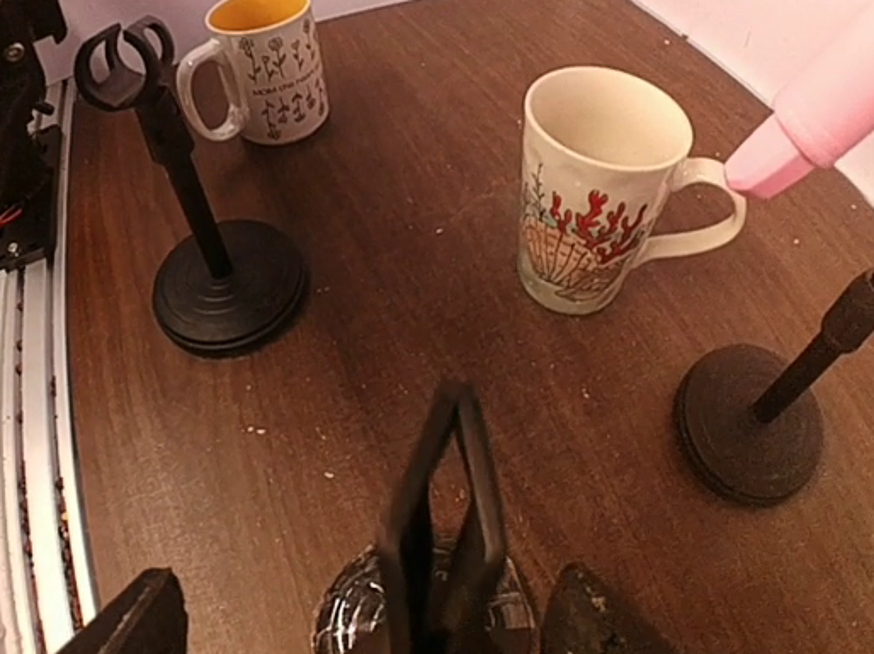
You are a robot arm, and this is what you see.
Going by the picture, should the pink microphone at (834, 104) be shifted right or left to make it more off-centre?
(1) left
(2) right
2
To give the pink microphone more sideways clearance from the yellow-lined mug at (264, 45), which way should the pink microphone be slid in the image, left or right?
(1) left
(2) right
2
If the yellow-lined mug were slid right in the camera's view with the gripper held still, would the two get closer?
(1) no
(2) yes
2
